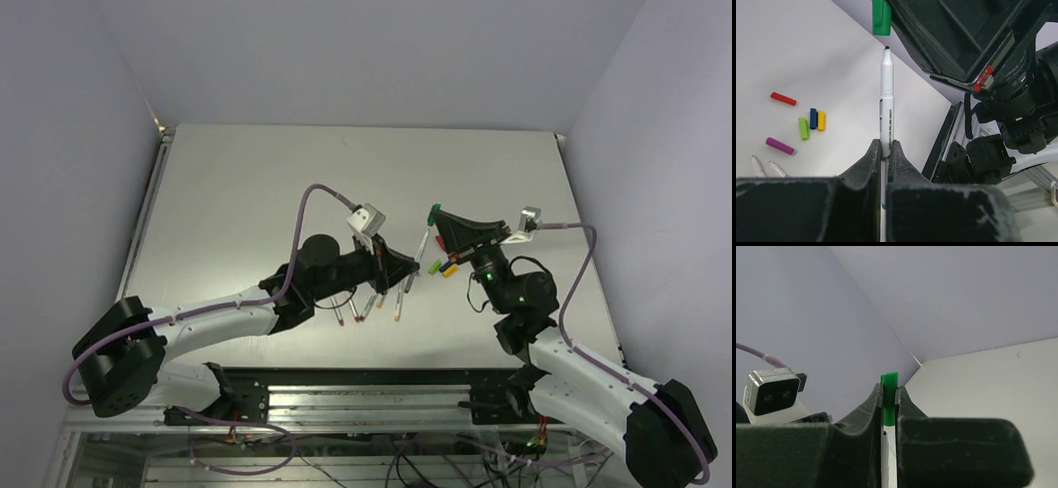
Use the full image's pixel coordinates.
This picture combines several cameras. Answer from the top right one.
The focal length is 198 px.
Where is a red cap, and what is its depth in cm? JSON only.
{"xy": [783, 99], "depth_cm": 35.7}
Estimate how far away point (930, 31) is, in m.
0.122
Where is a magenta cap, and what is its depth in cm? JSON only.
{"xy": [780, 147], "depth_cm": 31.0}
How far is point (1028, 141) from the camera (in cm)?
23.7
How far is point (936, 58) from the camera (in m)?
0.132
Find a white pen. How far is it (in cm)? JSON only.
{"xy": [886, 96], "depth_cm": 12.8}
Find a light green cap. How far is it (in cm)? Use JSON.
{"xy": [803, 127], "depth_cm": 34.8}
